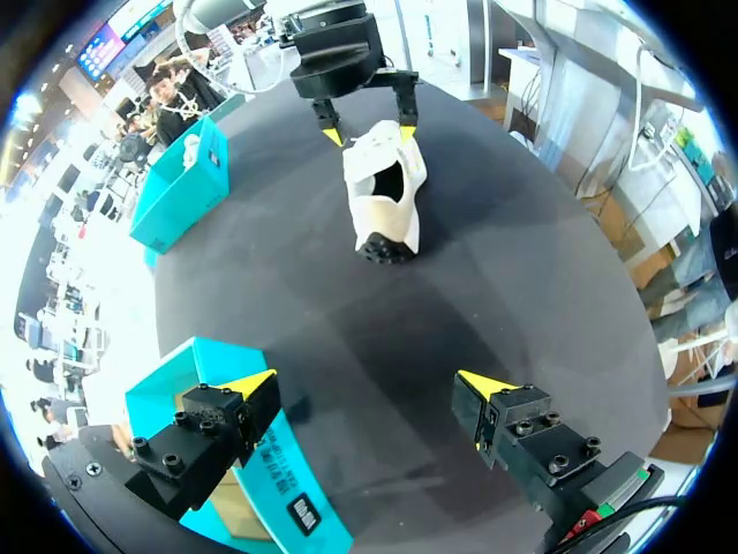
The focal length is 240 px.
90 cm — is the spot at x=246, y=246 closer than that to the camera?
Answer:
Yes.
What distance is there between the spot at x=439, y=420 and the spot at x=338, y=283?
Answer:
My estimate is 24.8 cm.
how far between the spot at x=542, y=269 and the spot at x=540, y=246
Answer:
That's roughly 4.0 cm.
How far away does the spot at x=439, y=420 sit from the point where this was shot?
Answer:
27.5 cm.
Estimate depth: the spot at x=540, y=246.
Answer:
Looks like 31.7 cm.
